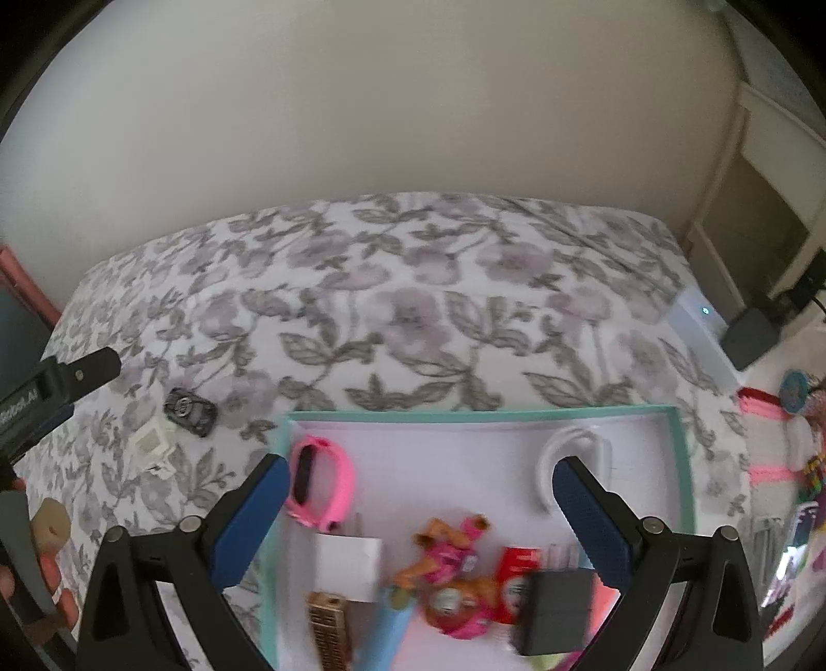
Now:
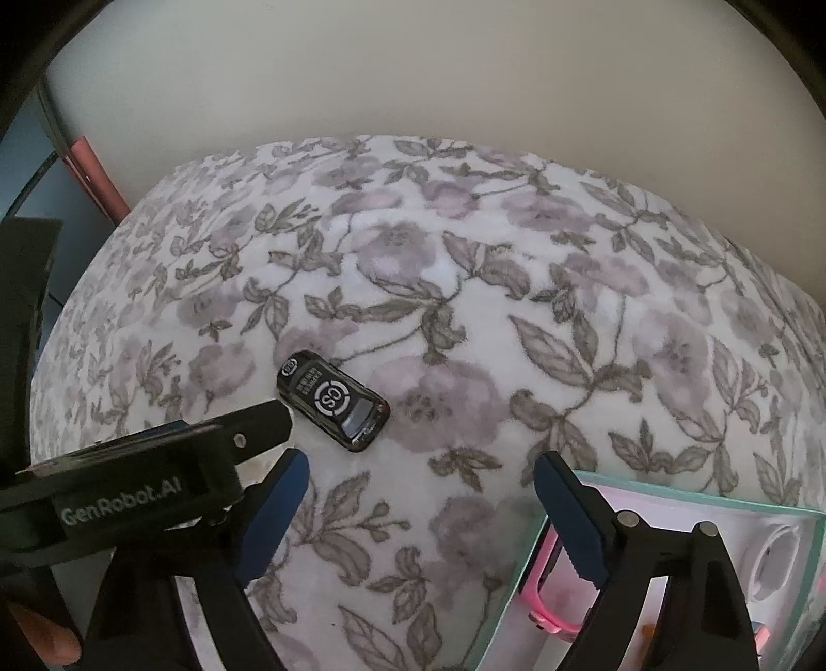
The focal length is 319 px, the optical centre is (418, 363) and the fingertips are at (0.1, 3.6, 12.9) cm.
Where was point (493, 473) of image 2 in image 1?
[272, 431]
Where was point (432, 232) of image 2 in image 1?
[238, 292]
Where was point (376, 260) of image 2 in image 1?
[207, 322]
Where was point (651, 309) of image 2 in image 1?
[378, 293]
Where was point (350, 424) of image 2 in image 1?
[193, 418]
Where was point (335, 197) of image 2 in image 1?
[191, 281]
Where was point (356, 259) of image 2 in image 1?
[199, 324]
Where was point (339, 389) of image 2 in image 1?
[186, 401]
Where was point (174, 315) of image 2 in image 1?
[108, 388]
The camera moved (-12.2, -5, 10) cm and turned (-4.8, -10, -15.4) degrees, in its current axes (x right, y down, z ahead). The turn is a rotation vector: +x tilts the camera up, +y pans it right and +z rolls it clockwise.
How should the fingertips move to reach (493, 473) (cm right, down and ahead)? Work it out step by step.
In image 1: (272, 431)
Lens distortion: too large to triangulate
Estimated depth ≈ 15.3 cm
Right of the camera ≈ 3.8 cm
Down from the camera ≈ 5.6 cm
From the fingertips = (right, down, depth) - fingertips = (3.8, 5.6, 15.3) - (0.1, 3.6, 12.9) = (3.7, 2.0, 2.4) cm
Would the fingertips close on that exact spot? no
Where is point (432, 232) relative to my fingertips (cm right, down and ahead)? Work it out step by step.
In image 1: (238, 292)
Lens distortion: too large to triangulate
Estimated depth ≈ 21.5 cm
Right of the camera ≈ 1.0 cm
Down from the camera ≈ -9.5 cm
From the fingertips = (right, down, depth) - fingertips = (1.0, -9.5, 21.5) - (0.1, 3.6, 12.9) = (0.9, -13.1, 8.6) cm
Would the fingertips close on that exact spot? no
